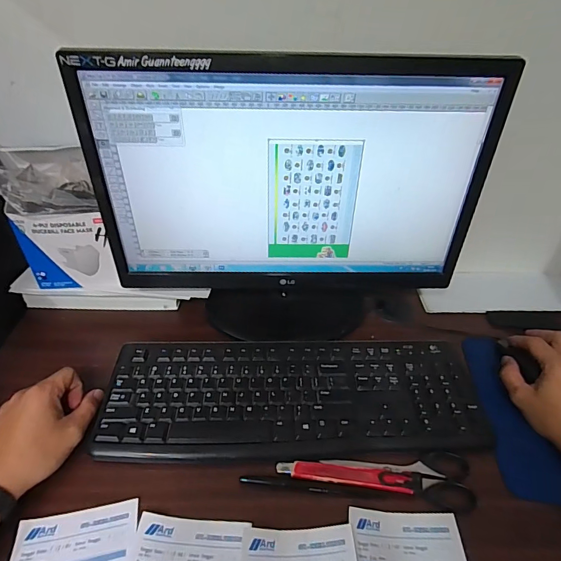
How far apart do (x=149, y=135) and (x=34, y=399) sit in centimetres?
29.3

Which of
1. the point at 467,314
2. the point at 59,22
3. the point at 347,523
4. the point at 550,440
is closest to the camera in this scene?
the point at 347,523

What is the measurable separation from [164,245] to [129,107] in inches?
6.37

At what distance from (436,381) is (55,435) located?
425mm

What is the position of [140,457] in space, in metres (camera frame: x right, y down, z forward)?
(-0.146, 0.185, 0.398)

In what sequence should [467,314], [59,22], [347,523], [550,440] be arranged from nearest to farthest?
[347,523] < [550,440] < [59,22] < [467,314]

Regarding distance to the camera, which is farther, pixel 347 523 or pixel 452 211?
pixel 452 211

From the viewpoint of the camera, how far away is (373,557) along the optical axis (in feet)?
1.122

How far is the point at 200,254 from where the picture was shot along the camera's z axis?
484 millimetres

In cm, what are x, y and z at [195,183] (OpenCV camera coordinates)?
(-9.6, -10.9, 43.2)

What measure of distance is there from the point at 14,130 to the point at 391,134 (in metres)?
0.465

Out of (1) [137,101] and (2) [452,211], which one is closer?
(1) [137,101]

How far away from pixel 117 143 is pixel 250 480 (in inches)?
14.71

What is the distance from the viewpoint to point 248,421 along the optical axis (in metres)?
0.426

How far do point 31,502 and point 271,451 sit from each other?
0.234m

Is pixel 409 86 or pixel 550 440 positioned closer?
pixel 409 86

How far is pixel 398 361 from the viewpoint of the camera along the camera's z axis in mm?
493

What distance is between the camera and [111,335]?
1.965ft

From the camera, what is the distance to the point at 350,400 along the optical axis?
446 mm

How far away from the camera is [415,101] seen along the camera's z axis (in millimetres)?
380

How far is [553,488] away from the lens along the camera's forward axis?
0.382 m

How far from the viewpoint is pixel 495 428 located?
0.438m

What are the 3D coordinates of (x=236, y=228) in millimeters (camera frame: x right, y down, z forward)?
(-53, -63, 464)
